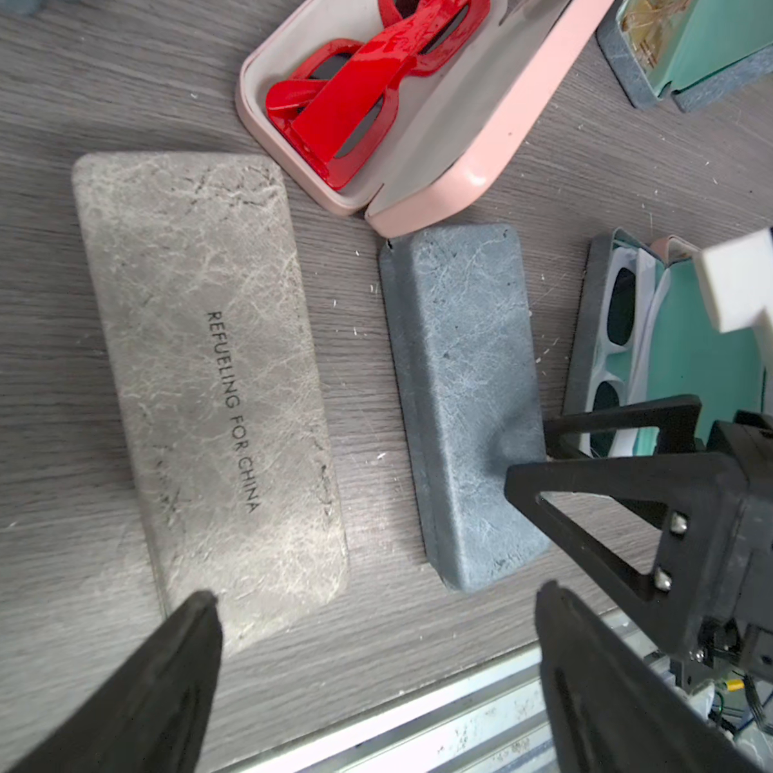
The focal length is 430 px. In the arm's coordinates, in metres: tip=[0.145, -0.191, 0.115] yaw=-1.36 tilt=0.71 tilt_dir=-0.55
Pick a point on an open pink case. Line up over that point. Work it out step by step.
Open pink case: pixel (411, 114)
Where the gripper would land: (278, 532)
Offset right in the image: about 0.072 m
Offset up in the image: about 0.168 m
Image right, in the arm's axes = (cos(yaw), sin(yaw)) = (cos(-1.36), sin(-1.36)) = (0.209, -0.978)
Image up, in the arm's axes = (-sin(yaw), cos(yaw)) = (0.978, 0.209)
Move = offset right * image right + offset up * image up = 0.072 * (0.209, -0.978) + 0.168 * (0.978, 0.209) = (0.179, -0.035) m
Target = tip + move = (0.145, -0.191) + (0.179, -0.035) = (0.324, -0.226) m
Length of the move = sqrt(0.179^2 + (-0.035)^2) = 0.182 m
Lined up before moving (within 0.02 m)? 0.182 >= 0.02, so no
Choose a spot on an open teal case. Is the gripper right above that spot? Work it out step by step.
Open teal case: pixel (679, 348)
Where the gripper would land: (278, 532)
Offset right in the image: about 0.271 m
Offset up in the image: about 0.069 m
Image right, in the arm's axes = (cos(yaw), sin(yaw)) = (cos(-1.36), sin(-1.36)) = (0.209, -0.978)
Image up, in the arm's axes = (-sin(yaw), cos(yaw)) = (0.978, 0.209)
Move = offset right * image right + offset up * image up = 0.271 * (0.209, -0.978) + 0.069 * (0.978, 0.209) = (0.124, -0.251) m
Target = tip + move = (0.145, -0.191) + (0.124, -0.251) = (0.269, -0.442) m
Length of the move = sqrt(0.124^2 + (-0.251)^2) = 0.280 m
Lined up (within 0.02 m)? 0.280 >= 0.02, so no
